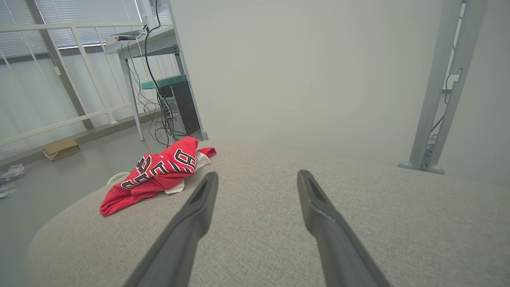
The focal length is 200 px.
In the real world, the longest dimension of the red garment is about 0.17 metres.
